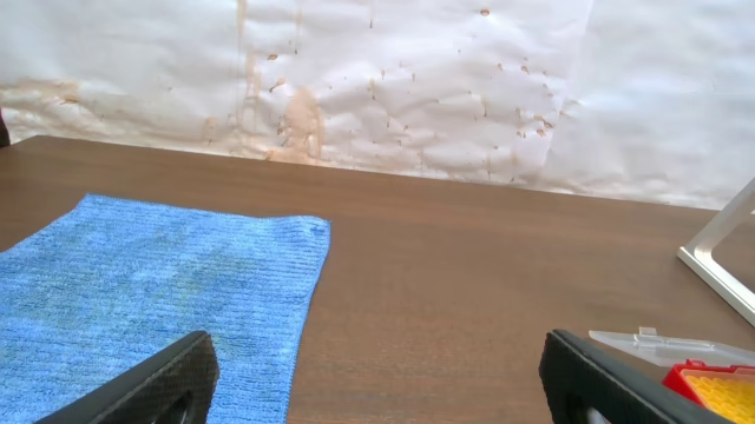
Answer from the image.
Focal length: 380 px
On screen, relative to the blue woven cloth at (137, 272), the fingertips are lower.
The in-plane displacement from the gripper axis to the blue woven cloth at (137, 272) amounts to 0.229 m left and 0.132 m down.
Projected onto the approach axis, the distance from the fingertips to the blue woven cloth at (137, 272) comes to 0.206 m.
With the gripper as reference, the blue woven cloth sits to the left.
